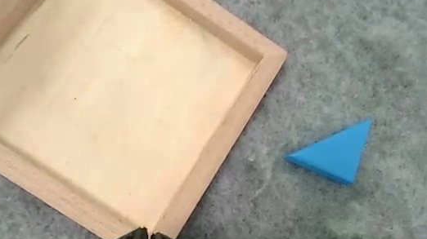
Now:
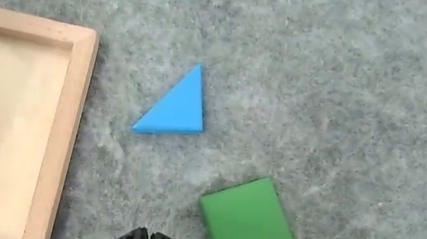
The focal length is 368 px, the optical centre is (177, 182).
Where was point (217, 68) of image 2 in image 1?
[377, 130]
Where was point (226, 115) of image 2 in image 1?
[373, 177]
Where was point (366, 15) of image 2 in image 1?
out of view
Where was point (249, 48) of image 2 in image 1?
[411, 122]
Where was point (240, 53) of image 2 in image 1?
[402, 124]
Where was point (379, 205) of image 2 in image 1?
out of view
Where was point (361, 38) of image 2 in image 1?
out of view
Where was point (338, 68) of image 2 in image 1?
out of view
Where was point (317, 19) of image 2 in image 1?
out of view
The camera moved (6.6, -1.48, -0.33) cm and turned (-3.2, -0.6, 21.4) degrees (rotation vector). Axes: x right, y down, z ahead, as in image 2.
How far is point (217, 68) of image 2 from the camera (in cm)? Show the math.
Match in image 1: (377, 130)
Lens distortion: small
Corrected for the turn = (377, 130) rotated by (3.2, 0.6, -21.4) degrees = (348, 37)
Shift in x = 348 − 217 = 131 px
Pixels from centre = 348 − 177 = 171 px
Depth = (focal length × move right − pixels from centre × move ahead) ÷ shift = (368 × 6.6 − 171 × (-0.33)) ÷ 131 = (2428.8 − (-56.43)) ÷ 131 = 2485.23 ÷ 131 = 19.0 cm
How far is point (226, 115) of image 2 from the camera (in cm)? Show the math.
Match in image 1: (373, 177)
Lens distortion: small
Corrected for the turn = (373, 177) rotated by (3.2, 0.6, -21.4) degrees = (360, 84)
Shift in x = 360 − 226 = 134 px
Pixels from centre = 360 − 177 = 183 px
Depth = (focal length × move right − pixels from centre × move ahead) ÷ shift = (368 × 6.6 − 183 × (-0.33)) ÷ 134 = (2428.8 − (-60.39)) ÷ 134 = 2489.19 ÷ 134 = 18.6 cm
